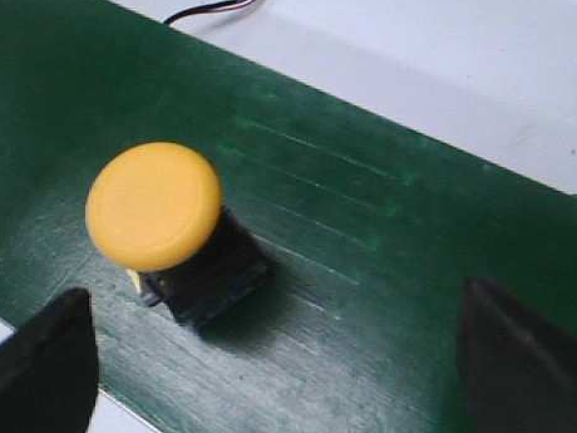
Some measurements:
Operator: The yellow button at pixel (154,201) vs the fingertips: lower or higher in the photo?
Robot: Higher
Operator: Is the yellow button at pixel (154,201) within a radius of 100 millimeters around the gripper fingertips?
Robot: Yes
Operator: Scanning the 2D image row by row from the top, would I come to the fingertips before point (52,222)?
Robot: No
